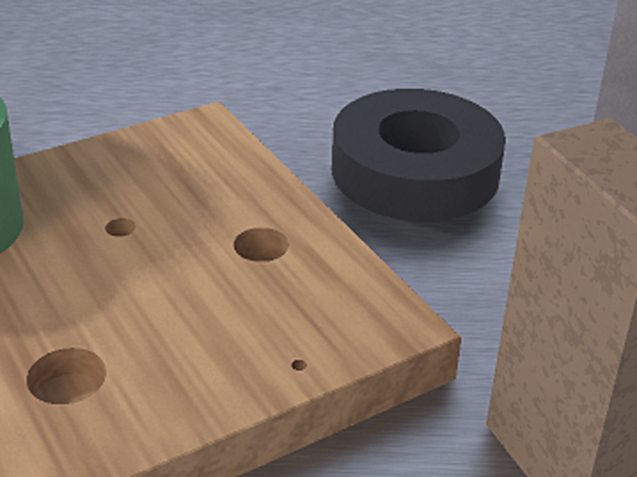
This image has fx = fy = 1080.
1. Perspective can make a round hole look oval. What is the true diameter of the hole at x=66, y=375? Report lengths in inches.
0.9
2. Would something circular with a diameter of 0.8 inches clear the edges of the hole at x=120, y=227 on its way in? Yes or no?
no
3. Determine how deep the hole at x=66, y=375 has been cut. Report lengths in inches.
0.4
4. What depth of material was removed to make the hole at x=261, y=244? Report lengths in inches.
0.5
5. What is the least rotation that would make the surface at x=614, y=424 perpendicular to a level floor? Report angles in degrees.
0
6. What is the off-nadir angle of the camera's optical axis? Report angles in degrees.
52
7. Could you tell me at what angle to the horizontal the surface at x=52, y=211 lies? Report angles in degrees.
0
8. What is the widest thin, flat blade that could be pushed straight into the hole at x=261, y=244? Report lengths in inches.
0.7
